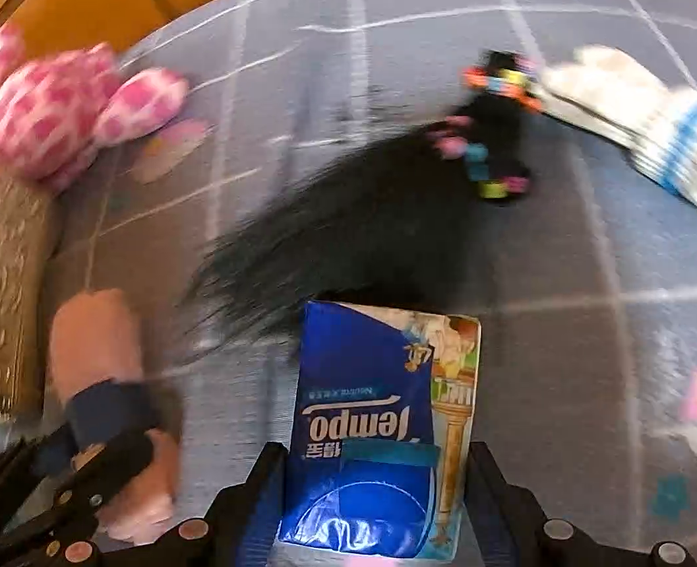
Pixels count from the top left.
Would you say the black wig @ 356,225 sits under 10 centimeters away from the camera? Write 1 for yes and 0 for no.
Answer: 0
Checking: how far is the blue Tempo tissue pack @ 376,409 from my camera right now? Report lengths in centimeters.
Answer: 10.6
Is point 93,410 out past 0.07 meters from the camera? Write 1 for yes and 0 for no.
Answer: 1
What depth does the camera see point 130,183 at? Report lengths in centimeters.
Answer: 25.4
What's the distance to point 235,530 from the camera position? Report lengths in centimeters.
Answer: 7.1
